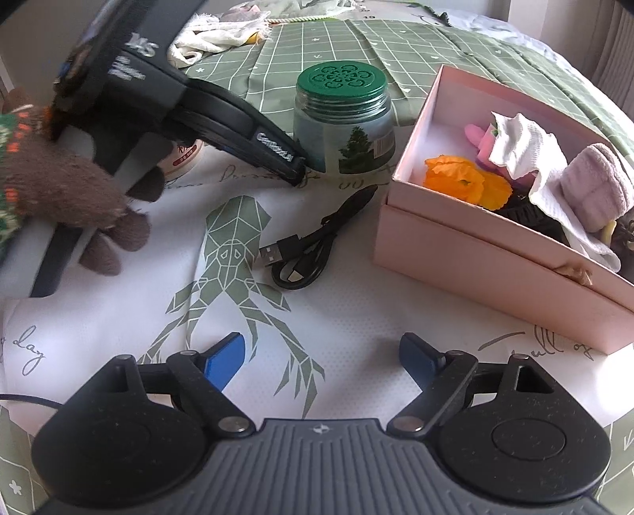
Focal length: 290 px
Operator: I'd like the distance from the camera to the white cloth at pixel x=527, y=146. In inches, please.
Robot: 5.9 in or so.
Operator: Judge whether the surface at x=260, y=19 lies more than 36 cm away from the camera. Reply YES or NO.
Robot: YES
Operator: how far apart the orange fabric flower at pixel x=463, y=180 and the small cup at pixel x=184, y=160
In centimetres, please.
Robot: Just about 23.7 cm.
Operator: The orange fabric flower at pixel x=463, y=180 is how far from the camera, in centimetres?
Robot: Roughly 17.2 cm.
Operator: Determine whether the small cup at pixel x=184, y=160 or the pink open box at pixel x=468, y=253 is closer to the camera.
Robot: The pink open box is closer to the camera.
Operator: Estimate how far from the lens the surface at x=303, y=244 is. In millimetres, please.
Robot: Roughly 183 mm.
